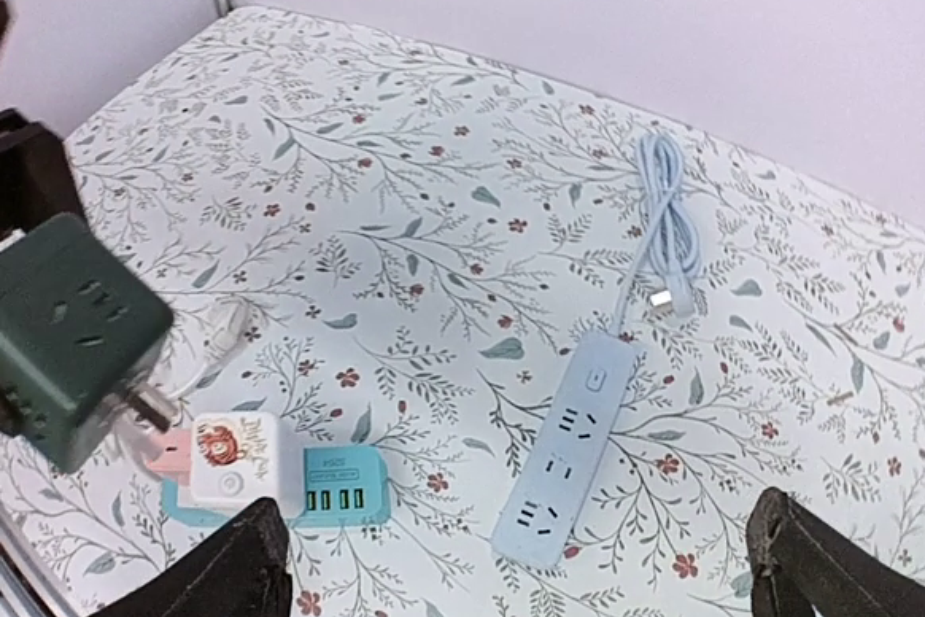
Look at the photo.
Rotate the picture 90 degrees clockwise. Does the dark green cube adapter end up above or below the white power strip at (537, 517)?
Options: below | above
above
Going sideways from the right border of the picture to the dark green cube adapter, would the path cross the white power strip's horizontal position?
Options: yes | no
yes
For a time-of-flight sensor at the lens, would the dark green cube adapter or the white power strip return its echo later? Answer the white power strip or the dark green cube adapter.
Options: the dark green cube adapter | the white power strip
the white power strip
